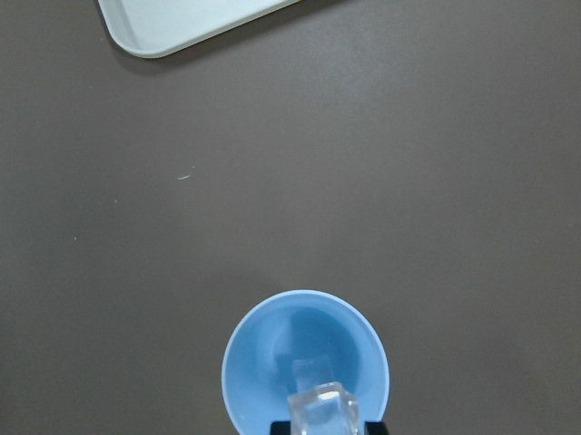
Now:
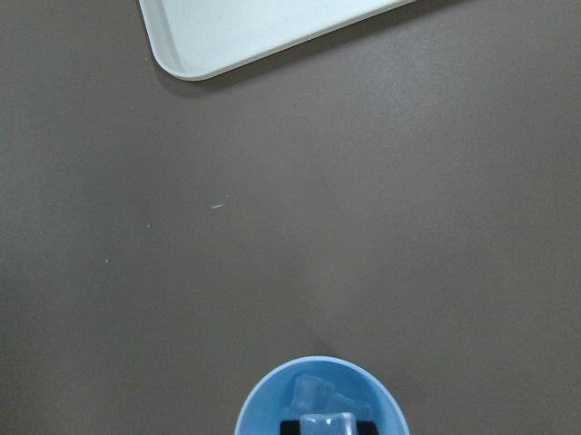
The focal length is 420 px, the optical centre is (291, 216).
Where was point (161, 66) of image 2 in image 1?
[118, 45]
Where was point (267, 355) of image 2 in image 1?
[242, 314]
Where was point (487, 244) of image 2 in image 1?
[438, 194]
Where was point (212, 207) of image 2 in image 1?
[179, 178]
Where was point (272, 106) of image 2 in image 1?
[231, 80]
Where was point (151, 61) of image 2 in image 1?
[107, 41]
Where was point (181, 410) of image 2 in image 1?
[161, 375]
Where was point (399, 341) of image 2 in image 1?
[366, 288]
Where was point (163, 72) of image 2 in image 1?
[121, 51]
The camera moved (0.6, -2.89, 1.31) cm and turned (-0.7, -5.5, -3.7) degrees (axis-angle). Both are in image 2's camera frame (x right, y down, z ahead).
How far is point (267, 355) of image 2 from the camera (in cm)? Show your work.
Match in image 1: (242, 314)
Lens distortion: small
Without the rotation = (242, 314) rotated by (0.7, 5.5, 3.7) degrees = (277, 306)
Disparity in y = 306 − 355 = -49 px
Pixels from centre = 306 − 216 = 90 px
Depth = (focal length × move down − pixels from centre × move ahead) / disparity = (420 × (-2.89) − 90 × 1.31) / (-49) = (-1213.8 − 117.9) / (-49) = -1331.7 / (-49) = 27.2 cm
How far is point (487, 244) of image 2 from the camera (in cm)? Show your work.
Match in image 1: (438, 194)
Lens distortion: small
Without the rotation = (438, 194) rotated by (0.7, 5.5, 3.7) degrees = (486, 199)
Disparity in y = 199 − 244 = -45 px
Pixels from centre = 199 − 216 = -17 px
Depth = (focal length × move down − pixels from centre × move ahead) / disparity = (420 × (-2.89) − (-17) × 1.31) / (-45) = (-1213.8 − (-22.27)) / (-45) = -1191.53 / (-45) = 26.5 cm
